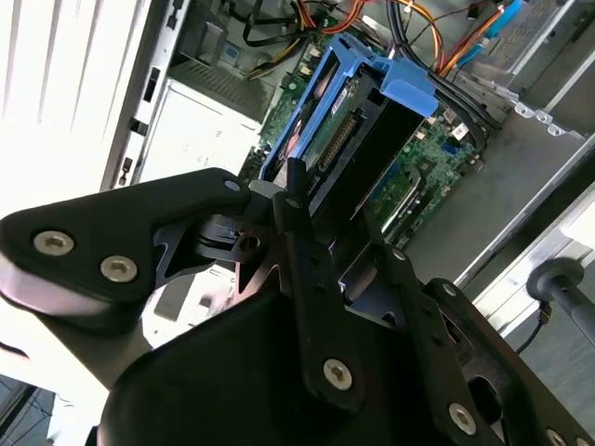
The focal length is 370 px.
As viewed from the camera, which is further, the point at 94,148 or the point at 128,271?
the point at 94,148

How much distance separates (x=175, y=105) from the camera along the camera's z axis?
28.8 cm

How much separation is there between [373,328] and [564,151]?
31.6 cm

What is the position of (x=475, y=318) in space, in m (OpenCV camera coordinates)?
(0.053, 0.029, 0.109)

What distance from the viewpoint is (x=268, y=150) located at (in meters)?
0.447

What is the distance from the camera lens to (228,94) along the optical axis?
314 mm

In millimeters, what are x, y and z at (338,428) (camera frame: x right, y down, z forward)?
(7, 36, 63)

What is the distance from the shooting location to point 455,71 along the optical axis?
354 mm

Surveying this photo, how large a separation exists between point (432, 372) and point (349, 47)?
13.0cm

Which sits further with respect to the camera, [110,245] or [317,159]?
[317,159]

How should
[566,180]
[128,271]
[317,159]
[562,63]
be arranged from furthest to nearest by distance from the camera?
[562,63]
[566,180]
[317,159]
[128,271]

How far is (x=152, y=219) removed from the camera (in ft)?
0.275

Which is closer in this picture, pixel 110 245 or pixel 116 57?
pixel 110 245

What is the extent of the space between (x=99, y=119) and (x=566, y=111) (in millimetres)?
490

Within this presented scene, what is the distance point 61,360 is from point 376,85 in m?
0.117

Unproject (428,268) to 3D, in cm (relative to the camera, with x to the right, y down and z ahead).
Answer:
(15.8, 5.7, 44.1)

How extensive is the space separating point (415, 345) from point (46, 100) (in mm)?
523

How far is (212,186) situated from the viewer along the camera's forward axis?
10.6 centimetres

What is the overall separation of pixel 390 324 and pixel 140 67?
257 millimetres

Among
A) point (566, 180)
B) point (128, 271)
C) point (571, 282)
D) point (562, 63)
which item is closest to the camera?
point (128, 271)

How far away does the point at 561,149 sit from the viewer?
0.317m

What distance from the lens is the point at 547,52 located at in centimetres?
39.9

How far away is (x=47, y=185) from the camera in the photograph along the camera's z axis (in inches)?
19.81
